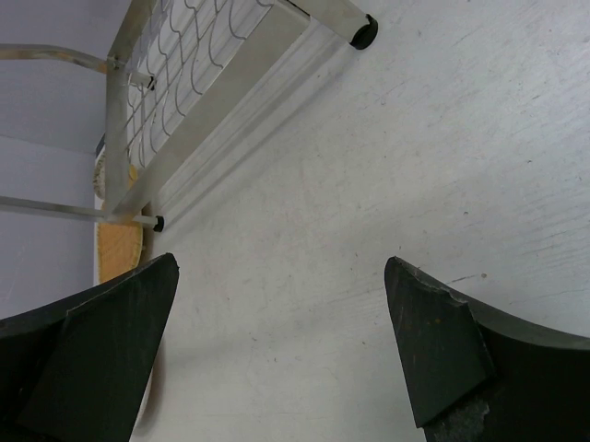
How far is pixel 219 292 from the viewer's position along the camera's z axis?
1.247 ft

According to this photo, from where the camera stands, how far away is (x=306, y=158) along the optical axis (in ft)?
0.990

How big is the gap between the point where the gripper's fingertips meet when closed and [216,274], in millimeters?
256

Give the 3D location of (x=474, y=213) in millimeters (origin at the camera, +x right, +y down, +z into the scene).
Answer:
(97, -7, 195)

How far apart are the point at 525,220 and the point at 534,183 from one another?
0.060ft

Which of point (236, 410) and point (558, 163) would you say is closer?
point (558, 163)

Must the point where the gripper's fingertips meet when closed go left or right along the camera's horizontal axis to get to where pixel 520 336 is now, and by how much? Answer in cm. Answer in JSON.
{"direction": "right", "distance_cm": 5.1}

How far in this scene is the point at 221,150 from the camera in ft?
1.349

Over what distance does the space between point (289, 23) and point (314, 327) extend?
214mm

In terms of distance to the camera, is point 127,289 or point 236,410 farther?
point 236,410

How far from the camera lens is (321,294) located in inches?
10.72

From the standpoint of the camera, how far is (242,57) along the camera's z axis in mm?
255

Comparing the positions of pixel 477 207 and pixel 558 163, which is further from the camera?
pixel 477 207

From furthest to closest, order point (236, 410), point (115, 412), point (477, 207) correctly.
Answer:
point (236, 410) > point (477, 207) > point (115, 412)

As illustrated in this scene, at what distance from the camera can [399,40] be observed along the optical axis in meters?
0.244

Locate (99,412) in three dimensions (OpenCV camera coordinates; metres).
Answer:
(-0.051, 0.048, 0.092)

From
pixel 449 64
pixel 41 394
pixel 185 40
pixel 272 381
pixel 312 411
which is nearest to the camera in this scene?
pixel 41 394

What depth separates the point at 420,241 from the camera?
21.7 cm

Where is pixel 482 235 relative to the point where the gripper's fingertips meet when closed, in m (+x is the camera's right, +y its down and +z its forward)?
(0.106, -0.012, 0.041)

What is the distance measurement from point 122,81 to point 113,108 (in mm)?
59

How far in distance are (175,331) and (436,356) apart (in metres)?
0.408

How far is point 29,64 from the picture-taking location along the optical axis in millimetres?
658

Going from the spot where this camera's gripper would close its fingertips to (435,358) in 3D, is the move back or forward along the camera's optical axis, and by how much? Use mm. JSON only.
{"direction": "back", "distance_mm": 51}

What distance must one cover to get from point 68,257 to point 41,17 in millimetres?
470

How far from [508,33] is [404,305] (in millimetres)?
165

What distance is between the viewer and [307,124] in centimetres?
30.5

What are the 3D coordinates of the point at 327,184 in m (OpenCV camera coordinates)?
(0.025, -0.032, 0.280)
